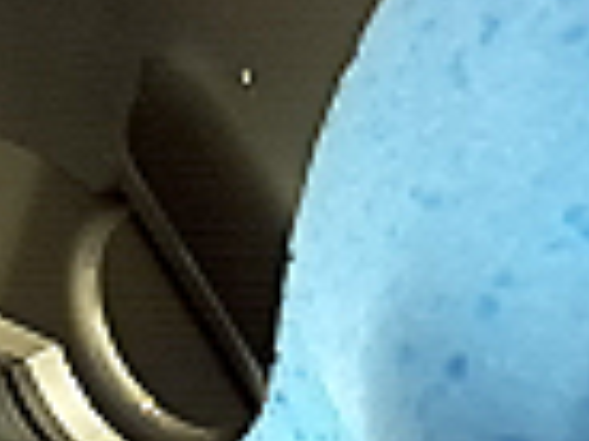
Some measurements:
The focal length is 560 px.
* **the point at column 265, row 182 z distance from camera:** 25.3cm
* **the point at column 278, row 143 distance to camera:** 25.3cm
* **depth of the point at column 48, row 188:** 21.8cm
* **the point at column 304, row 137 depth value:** 24.9cm
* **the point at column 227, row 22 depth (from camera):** 25.8cm
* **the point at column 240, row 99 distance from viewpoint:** 25.7cm
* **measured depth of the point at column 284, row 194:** 25.6cm
